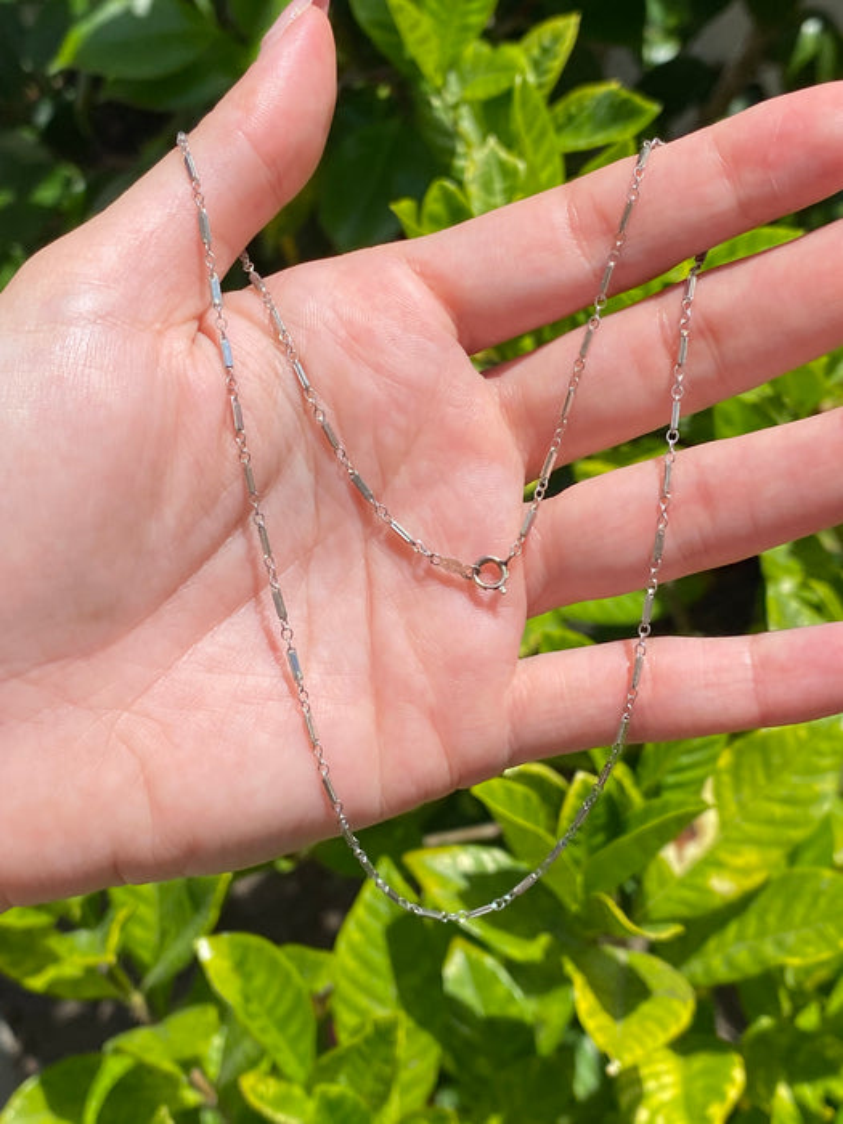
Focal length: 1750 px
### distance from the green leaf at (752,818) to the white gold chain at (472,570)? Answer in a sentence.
The direct distance between the green leaf at (752,818) and the white gold chain at (472,570) works out to 2.6 in.

